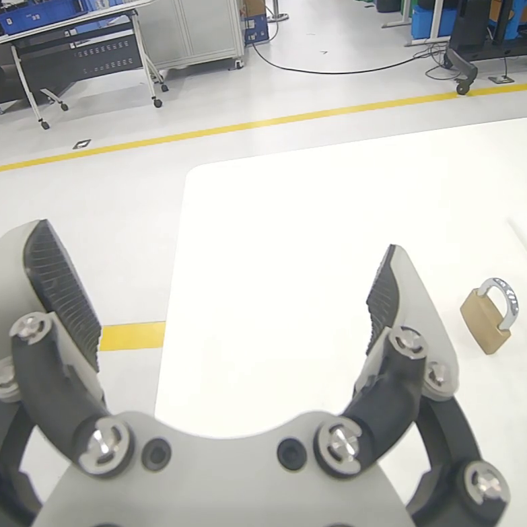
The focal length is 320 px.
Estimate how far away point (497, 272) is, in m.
0.31
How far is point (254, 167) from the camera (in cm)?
49.6
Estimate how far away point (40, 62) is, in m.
2.54
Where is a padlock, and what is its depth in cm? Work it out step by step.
Location: (490, 314)
Edge pixels: (475, 289), (510, 336)
Size in the image = √((510 - 475)² + (336 - 289)²) = 59 px
Real size ≈ 4.3 cm
Depth = focal length · real size / size in the image = 320 · 4.3 / 59 = 23.3 cm
